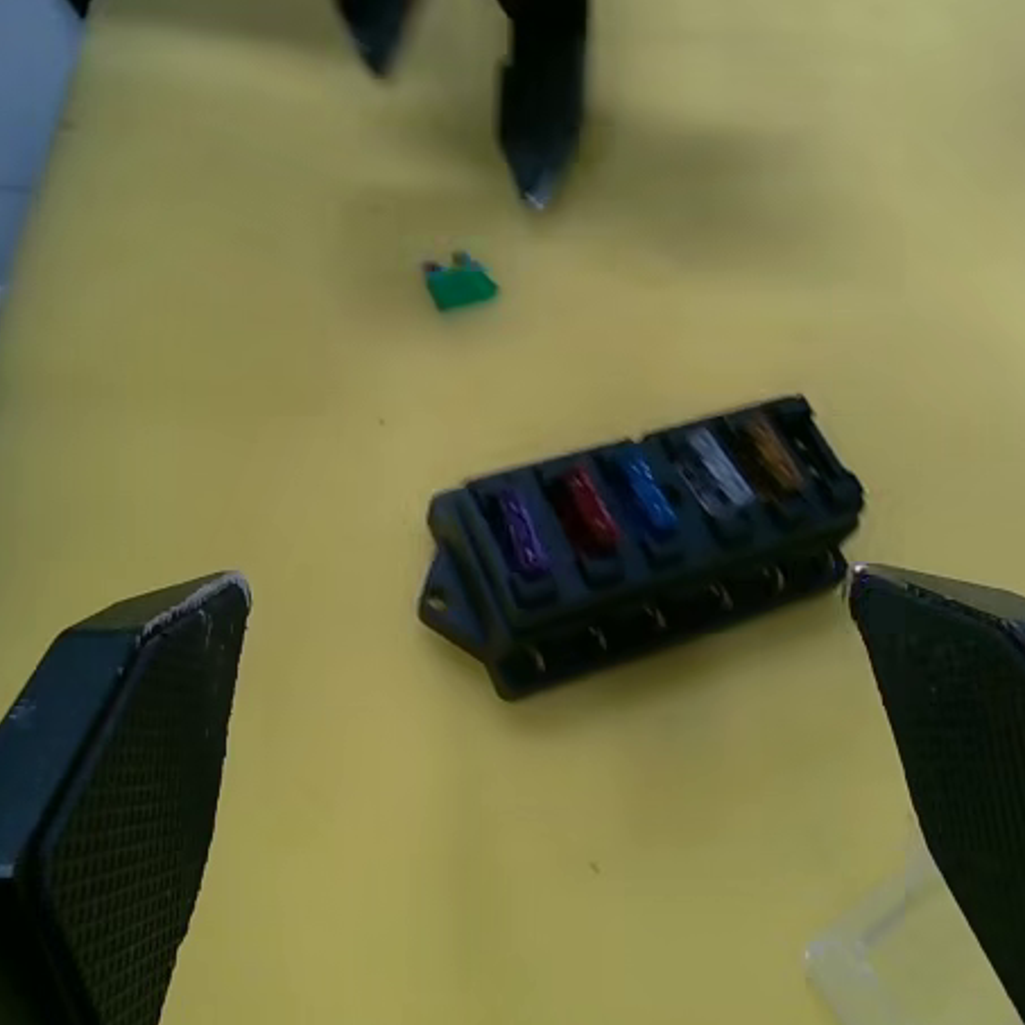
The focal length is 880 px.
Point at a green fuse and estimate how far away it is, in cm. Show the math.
Location: (462, 286)
Edge pixels: (430, 291), (486, 271)
Size in pixels = sqrt((486 - 430)^2 + (291 - 271)^2) = 59 px
Physical size ≈ 1.7 cm
Depth = focal length * physical size / size in pixels = 880 * 1.7 / 59 = 25.4 cm
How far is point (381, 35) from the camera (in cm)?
23.2
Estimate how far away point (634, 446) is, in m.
0.195
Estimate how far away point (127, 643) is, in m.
0.072
